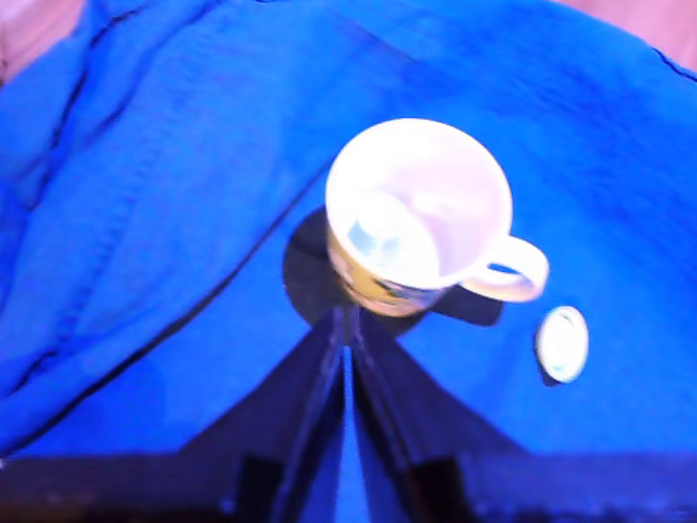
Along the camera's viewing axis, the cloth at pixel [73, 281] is 31.1 centimeters out.
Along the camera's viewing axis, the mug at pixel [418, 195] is 28.6 centimeters out.
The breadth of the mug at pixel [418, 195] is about 8.2 centimeters.
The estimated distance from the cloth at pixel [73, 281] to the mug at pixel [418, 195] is 17.0 centimeters.
